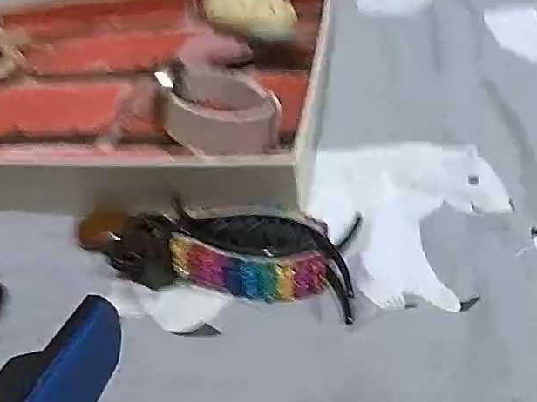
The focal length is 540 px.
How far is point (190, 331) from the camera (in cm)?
19.0
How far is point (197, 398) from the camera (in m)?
0.166
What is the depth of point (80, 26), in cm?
43.0
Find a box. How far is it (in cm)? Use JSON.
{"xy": [27, 177], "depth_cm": 23.2}
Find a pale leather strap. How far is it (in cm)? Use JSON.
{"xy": [226, 114], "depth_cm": 25.4}
